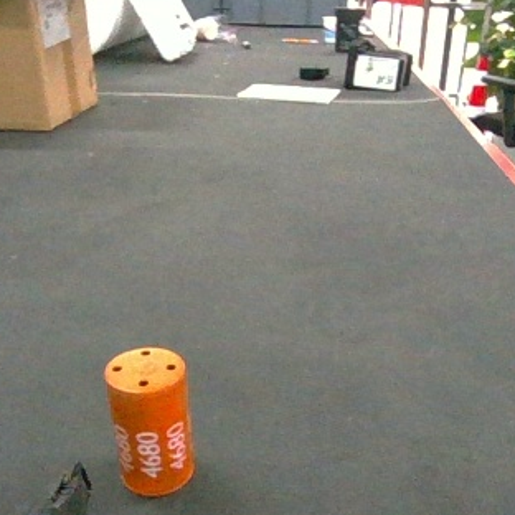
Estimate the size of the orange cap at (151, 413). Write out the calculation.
Actual span ≈ 9.1 cm
Endpoints: (141, 347), (164, 495)
Span in pixels = √((164 − 141)² + (495 − 347)²) = 150 px
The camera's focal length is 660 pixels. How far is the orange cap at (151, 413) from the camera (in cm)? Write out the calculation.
Distance = focal length × actual span ÷ span in pixels = 660 × 9.1 ÷ 150 = 40.0 cm
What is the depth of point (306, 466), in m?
0.432
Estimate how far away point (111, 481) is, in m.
0.415
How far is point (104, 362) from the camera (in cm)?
53.1
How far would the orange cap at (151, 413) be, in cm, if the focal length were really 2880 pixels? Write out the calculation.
Distance = focal length × actual span ÷ span in pixels = 2880 × 9.1 ÷ 150 = 174.7 cm
